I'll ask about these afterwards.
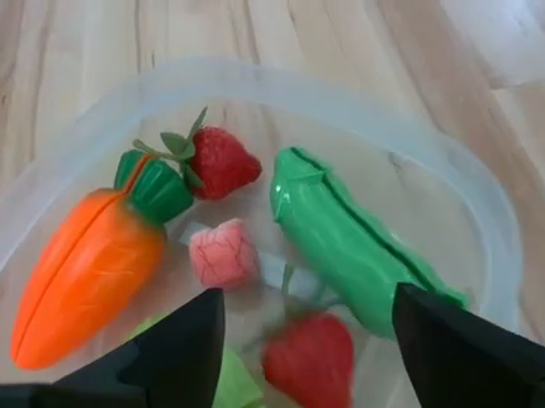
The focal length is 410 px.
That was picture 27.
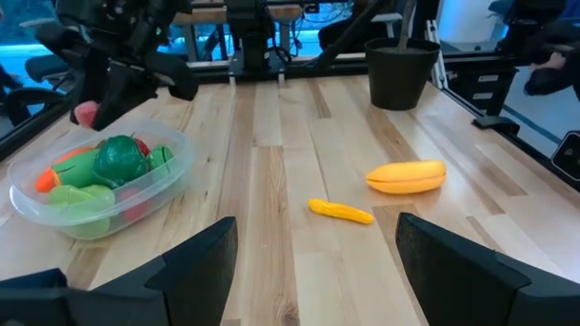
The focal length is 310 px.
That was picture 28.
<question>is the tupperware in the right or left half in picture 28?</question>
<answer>Left</answer>
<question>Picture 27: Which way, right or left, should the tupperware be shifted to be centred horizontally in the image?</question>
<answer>Left</answer>
